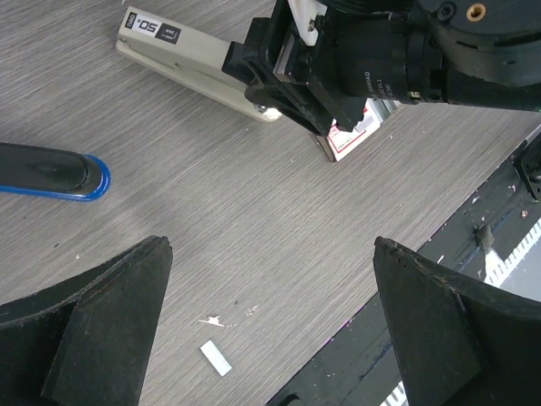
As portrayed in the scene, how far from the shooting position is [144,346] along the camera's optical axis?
121 millimetres

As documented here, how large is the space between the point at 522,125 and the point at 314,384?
1.450 feet

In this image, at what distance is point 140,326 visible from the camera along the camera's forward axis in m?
0.12

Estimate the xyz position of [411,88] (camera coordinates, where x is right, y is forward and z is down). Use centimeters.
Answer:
(6.9, 17.3, -5.6)

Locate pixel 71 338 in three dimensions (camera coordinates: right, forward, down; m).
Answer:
(-0.043, 0.079, 0.030)

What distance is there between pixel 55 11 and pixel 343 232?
0.32 m

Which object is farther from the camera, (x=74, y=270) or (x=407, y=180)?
(x=407, y=180)

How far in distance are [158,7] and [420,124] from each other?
0.995 feet

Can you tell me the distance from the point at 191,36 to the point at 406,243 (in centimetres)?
31.0

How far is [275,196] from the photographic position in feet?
1.14

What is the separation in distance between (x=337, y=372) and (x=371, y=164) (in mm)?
224

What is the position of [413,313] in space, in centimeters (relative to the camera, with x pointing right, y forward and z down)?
(4.3, 10.7, 3.3)

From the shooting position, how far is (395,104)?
1.284 ft

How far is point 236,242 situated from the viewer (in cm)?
33.2

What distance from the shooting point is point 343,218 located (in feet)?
1.23

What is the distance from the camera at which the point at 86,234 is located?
286 millimetres

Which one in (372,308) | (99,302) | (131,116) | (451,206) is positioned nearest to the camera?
(99,302)

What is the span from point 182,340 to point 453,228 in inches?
13.32

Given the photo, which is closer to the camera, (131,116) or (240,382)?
(131,116)

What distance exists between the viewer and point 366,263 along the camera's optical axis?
387 millimetres

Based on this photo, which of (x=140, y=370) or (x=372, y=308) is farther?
(x=372, y=308)

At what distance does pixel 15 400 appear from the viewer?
0.07 meters

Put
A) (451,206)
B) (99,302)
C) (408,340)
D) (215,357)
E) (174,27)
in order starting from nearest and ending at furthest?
1. (99,302)
2. (408,340)
3. (174,27)
4. (215,357)
5. (451,206)
